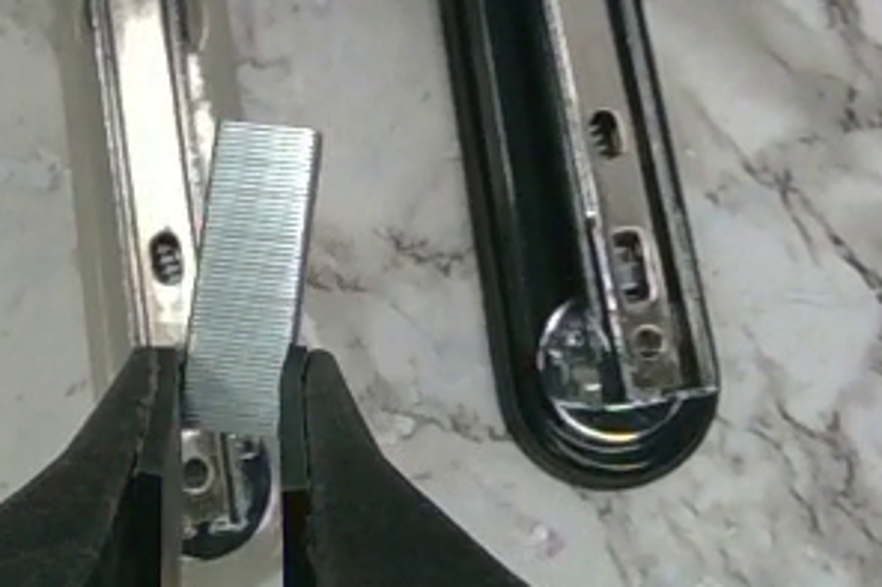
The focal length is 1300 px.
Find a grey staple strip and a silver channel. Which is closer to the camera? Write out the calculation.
Grey staple strip: at (251, 251), depth ≈ 14.7 cm
Silver channel: at (639, 248), depth ≈ 22.8 cm
Comparison: 14.7 < 22.8
Answer: grey staple strip
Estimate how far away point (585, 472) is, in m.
0.242
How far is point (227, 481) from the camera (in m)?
0.237
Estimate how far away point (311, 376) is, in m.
0.131
